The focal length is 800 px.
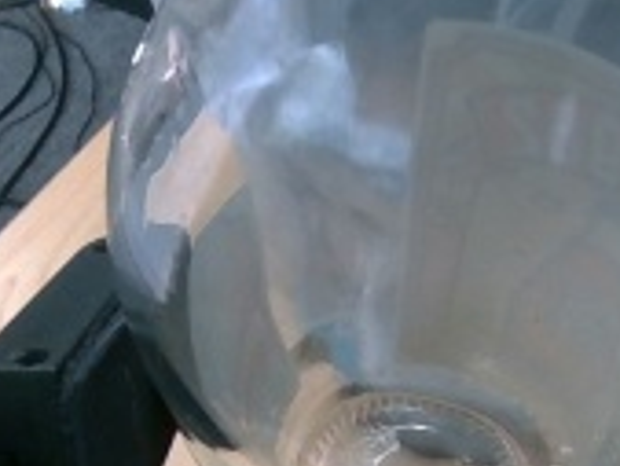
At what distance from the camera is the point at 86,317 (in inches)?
3.32

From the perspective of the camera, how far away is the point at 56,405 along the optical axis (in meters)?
0.075

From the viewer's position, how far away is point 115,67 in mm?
1602

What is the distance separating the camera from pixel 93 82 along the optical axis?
5.188 feet

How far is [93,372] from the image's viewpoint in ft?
0.261

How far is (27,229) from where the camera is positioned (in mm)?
531

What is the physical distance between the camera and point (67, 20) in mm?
1703

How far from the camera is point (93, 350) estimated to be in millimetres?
82
